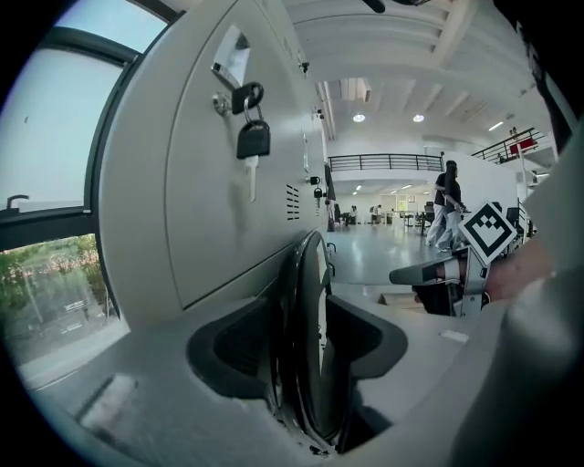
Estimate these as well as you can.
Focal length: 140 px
the spot at pixel <265, 217>-the spot at pixel <284, 266> closer to camera: the spot at pixel <265, 217>
shallower of the spot at pixel <245, 273> and the spot at pixel <358, 264>: the spot at pixel <245, 273>
closest between the spot at pixel <238, 236> and the spot at pixel <314, 220>: the spot at pixel <238, 236>
est. distance the spot at pixel <358, 264> to the spot at pixel <314, 220>: 162.9 centimetres
spatial distance the spot at pixel <284, 266> to the spot at pixel <245, 273>: 8.9 centimetres
the spot at pixel <330, 245> depth estimate: 248.6 centimetres
Euclidean the spot at pixel <330, 245>–the spot at pixel <265, 217>: 246.8 centimetres
